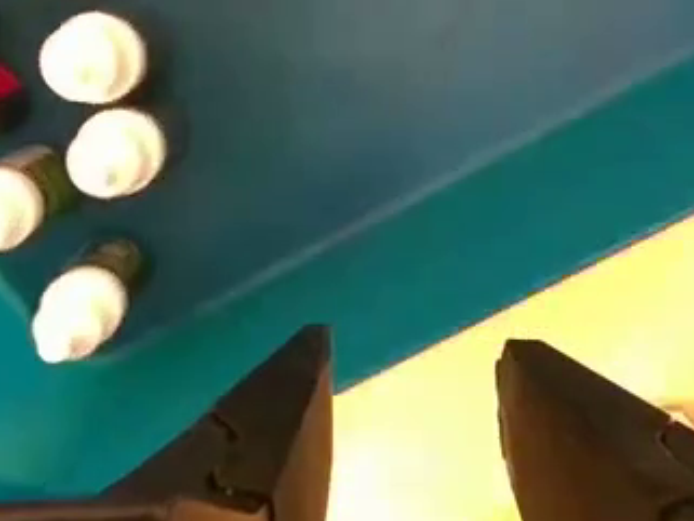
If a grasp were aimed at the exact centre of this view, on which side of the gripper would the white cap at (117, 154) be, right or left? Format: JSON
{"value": "left"}
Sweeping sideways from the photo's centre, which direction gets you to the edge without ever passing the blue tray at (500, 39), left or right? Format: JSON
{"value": "left"}
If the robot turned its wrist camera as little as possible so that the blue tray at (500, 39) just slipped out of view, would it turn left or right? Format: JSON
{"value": "left"}
